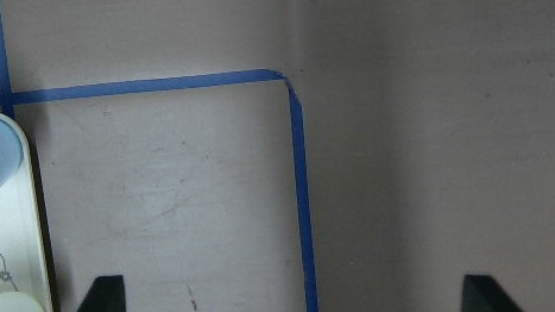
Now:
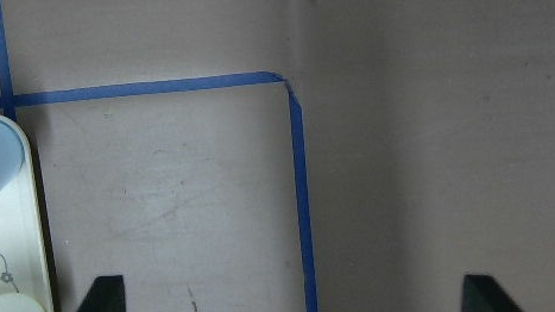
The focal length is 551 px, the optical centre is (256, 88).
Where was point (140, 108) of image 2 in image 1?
[140, 106]
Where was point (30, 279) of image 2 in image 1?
[29, 277]
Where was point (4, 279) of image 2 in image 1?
[2, 277]
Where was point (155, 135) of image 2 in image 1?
[154, 133]
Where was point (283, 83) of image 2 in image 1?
[283, 81]
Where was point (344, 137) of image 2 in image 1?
[344, 135]
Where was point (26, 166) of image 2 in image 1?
[25, 164]
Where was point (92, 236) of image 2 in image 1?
[91, 234]
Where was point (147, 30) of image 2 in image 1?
[147, 27]
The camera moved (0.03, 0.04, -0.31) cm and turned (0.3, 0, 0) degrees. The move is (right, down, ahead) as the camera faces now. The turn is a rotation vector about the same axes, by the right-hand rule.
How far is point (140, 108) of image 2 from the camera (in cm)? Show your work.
Match in image 1: (140, 106)
Lens distortion: small
Corrected for the turn = (140, 106) rotated by (-0.3, 0, 0) degrees = (140, 109)
Shift in y = 109 - 108 = 1 px, too small to triangulate
Depth ≈ 46.5 cm
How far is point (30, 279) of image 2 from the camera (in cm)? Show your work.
Match in image 1: (29, 277)
Lens distortion: small
Corrected for the turn = (29, 277) rotated by (-0.3, 0, 0) degrees = (29, 280)
Shift in x = 29 - 30 = -1 px, too small to triangulate
Depth ≈ 48.2 cm
